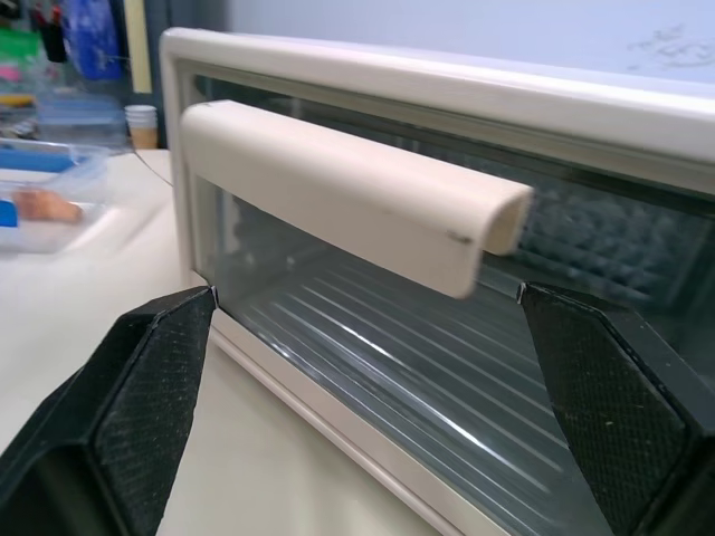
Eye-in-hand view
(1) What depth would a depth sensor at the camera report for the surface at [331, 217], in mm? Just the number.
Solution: 144
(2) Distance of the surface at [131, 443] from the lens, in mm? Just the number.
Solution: 62
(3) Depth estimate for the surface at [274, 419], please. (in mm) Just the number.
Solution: 263
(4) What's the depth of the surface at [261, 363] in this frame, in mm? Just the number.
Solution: 256
